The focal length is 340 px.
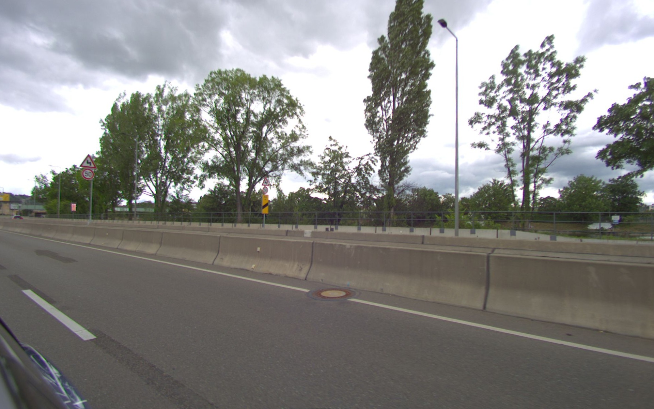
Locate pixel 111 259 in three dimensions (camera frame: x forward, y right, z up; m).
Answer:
(10.75, -6.67, -1.71)

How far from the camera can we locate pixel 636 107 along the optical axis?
1812cm

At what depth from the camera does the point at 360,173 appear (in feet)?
102

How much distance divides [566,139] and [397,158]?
10.8 meters

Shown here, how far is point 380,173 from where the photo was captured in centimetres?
2683

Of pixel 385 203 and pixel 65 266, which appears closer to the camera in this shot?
pixel 65 266

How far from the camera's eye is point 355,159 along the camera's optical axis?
105ft

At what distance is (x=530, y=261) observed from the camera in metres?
4.67

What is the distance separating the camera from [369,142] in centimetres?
2689

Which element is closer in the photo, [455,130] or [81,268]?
[81,268]

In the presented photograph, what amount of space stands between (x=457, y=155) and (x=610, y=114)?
939 centimetres

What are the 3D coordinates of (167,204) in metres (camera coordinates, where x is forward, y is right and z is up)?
(56.70, -25.81, -0.20)

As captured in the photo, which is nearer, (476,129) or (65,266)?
(65,266)

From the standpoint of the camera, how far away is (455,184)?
18534 mm

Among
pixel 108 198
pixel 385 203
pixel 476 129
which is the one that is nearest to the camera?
pixel 476 129

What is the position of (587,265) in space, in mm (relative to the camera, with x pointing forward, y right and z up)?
(4292, 3354, -760)

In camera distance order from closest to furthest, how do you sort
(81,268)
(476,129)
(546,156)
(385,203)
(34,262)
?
(81,268)
(34,262)
(546,156)
(476,129)
(385,203)

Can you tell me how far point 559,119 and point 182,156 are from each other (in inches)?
1670

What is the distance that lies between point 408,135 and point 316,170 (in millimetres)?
9874

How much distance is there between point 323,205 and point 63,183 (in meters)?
73.8

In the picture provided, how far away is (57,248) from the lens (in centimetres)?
1417

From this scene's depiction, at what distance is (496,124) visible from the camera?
23.0 m

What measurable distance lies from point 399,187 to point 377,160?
448 centimetres
